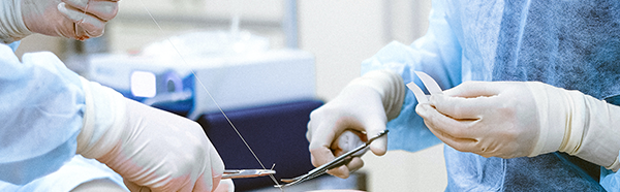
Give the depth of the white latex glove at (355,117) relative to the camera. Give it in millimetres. 646
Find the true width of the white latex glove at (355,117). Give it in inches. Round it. 3
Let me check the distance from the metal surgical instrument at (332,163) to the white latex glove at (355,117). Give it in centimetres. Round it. 10
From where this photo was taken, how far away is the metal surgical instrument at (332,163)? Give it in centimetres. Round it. 56
